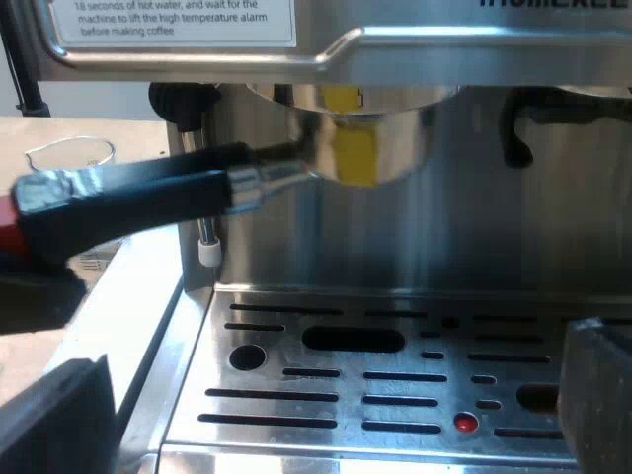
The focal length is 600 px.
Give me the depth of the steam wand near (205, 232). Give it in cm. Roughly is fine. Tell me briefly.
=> The steam wand near (205, 232) has a depth from the camera of 34 centimetres.
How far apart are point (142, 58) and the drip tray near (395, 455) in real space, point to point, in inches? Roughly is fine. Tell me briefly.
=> The distance from point (142, 58) to the drip tray near (395, 455) is 8 inches.
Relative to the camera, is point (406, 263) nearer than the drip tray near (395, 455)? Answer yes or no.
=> No
